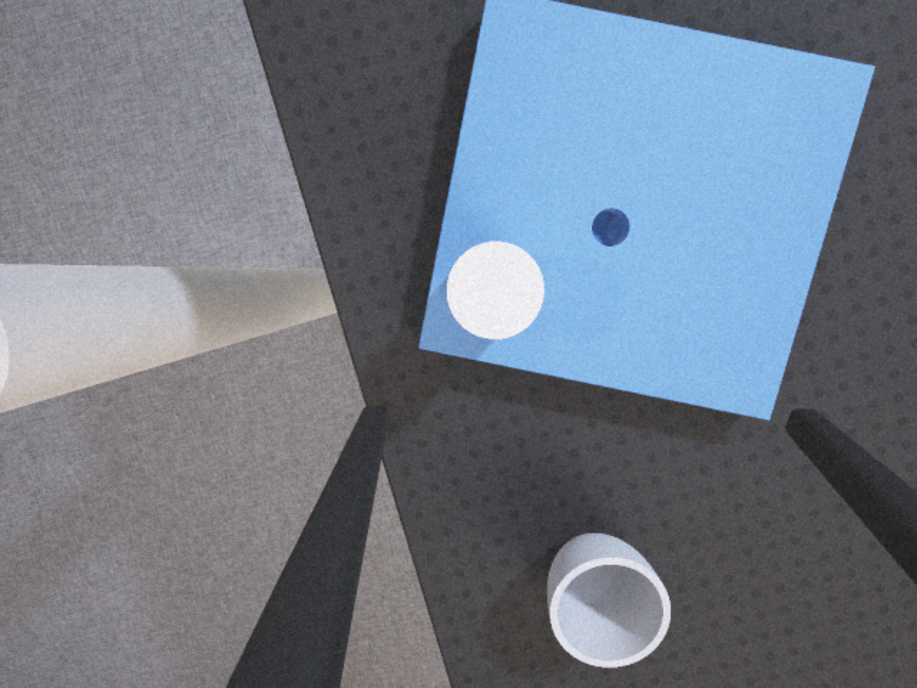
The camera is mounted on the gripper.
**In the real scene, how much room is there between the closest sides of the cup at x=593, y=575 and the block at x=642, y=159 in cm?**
7.9 centimetres

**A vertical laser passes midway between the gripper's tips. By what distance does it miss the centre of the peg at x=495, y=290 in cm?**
3.5 centimetres

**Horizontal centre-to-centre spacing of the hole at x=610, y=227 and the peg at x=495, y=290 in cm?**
6.5 centimetres

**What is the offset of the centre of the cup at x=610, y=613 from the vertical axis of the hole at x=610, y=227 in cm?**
19.1 centimetres

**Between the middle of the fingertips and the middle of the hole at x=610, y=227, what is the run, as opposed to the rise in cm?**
6.9 centimetres

